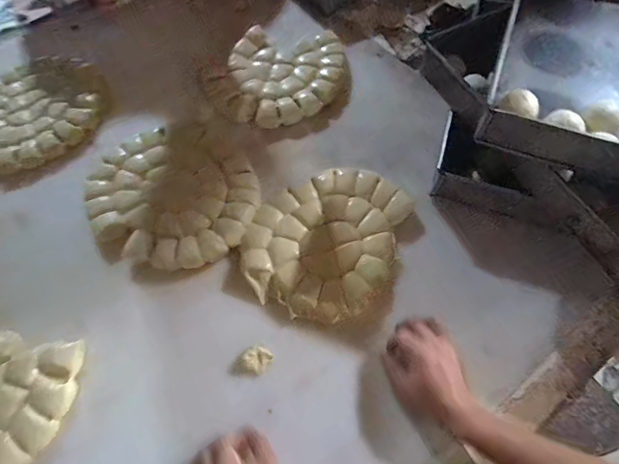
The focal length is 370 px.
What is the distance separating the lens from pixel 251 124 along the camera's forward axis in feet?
2.18

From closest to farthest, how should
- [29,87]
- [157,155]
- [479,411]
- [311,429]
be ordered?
1. [479,411]
2. [311,429]
3. [157,155]
4. [29,87]

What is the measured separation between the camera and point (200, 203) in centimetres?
58.4

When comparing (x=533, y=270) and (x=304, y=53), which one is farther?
(x=304, y=53)

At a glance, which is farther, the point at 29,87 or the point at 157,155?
the point at 29,87

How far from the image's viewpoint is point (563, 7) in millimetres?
563

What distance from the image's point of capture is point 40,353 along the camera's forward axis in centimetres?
49.5

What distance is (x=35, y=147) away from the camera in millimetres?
655

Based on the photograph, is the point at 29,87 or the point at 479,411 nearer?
the point at 479,411

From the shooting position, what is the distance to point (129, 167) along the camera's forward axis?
0.62m

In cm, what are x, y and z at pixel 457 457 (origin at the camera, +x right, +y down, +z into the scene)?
(17.5, 26.7, 43.6)

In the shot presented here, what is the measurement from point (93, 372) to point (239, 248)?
251mm

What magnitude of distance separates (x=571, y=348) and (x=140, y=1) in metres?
1.04

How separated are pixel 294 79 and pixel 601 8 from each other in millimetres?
494

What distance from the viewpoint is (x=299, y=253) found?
53.5 centimetres

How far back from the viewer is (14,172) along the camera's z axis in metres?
0.64

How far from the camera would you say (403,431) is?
1.494 feet

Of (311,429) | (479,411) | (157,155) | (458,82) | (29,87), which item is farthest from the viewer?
(29,87)

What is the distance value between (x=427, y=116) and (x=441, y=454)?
51.4cm

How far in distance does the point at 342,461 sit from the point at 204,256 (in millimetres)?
321

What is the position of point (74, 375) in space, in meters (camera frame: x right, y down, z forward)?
(-0.309, 0.189, 0.484)

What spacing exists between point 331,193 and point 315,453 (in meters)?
0.36

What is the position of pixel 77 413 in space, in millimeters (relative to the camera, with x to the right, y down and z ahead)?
(-297, 233, 472)
